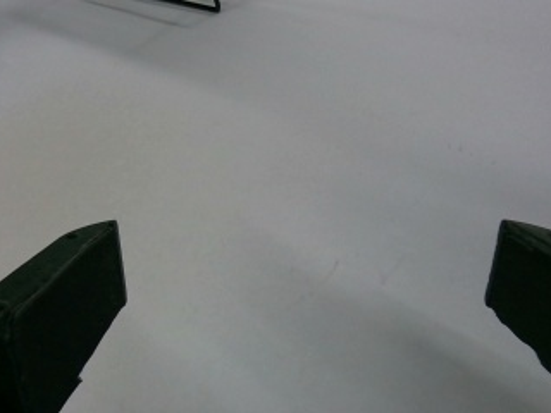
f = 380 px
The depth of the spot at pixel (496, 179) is 155 millimeters.
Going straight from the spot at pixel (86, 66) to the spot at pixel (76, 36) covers 64 millimeters.
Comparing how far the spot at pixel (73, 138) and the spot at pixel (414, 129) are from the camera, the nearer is the spot at pixel (414, 129).
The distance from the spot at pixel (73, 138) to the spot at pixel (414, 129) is 204 millimeters.
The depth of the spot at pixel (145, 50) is 288 millimeters.
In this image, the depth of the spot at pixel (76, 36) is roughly 331 millimeters.
